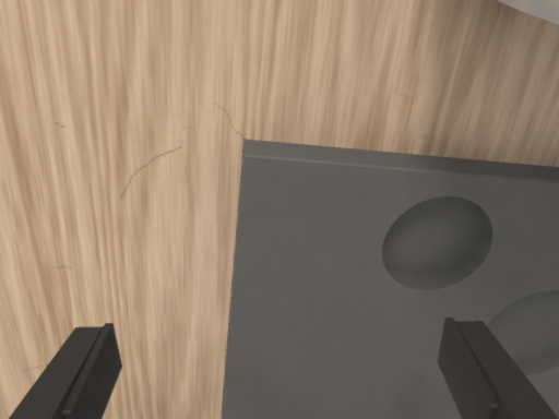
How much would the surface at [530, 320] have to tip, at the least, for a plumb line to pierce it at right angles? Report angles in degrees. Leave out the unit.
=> 0
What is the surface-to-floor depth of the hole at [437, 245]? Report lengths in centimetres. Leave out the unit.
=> 0.8
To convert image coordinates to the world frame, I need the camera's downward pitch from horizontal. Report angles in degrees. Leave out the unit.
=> 61
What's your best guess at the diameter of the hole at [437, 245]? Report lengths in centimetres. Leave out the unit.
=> 3.3
